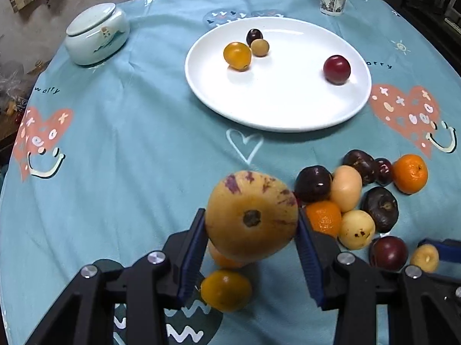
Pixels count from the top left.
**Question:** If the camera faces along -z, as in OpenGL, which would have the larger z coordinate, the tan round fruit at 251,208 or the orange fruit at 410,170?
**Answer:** the tan round fruit

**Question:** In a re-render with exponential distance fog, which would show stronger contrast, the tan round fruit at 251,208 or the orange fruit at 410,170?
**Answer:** the tan round fruit

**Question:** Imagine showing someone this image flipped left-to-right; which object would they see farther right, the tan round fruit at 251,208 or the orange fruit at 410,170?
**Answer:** the tan round fruit

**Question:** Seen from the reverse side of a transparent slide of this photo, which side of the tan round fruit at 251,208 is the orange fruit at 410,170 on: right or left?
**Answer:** left

